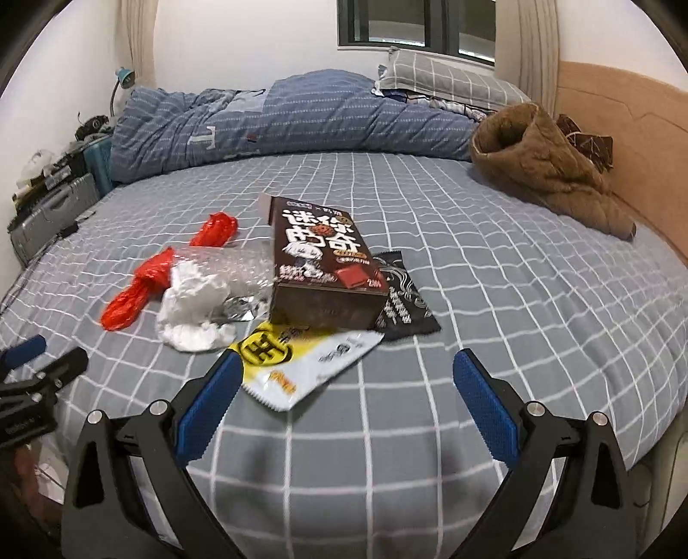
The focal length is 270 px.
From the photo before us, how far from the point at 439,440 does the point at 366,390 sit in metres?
0.063

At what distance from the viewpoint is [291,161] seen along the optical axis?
2.427ft

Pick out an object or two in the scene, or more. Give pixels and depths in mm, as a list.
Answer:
- brown snack box (327, 267): 200 mm
- yellow-white wrapper (301, 357): 191 mm
- black wrapper (404, 297): 256 mm
- knotted red plastic bag (142, 284): 238 mm

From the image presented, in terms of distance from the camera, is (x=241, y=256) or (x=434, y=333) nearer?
(x=434, y=333)

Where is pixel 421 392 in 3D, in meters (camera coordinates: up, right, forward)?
(-0.081, 0.051, 0.174)

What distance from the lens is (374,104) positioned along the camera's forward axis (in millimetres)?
715

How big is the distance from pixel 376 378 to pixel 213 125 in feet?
3.123

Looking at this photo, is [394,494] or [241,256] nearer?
[394,494]

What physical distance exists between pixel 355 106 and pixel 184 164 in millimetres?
660

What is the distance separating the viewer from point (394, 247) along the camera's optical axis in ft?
1.075

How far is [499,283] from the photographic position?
0.277 metres

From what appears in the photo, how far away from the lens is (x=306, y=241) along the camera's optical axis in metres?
0.219

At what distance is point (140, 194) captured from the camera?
63.1 centimetres

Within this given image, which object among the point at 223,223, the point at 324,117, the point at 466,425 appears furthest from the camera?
the point at 324,117

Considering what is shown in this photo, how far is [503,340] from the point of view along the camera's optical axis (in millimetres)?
214

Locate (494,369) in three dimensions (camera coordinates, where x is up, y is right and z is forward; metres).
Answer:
(-0.075, 0.122, 0.191)

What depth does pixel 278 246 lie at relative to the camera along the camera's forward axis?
0.201 m

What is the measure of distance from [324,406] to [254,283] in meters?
0.132
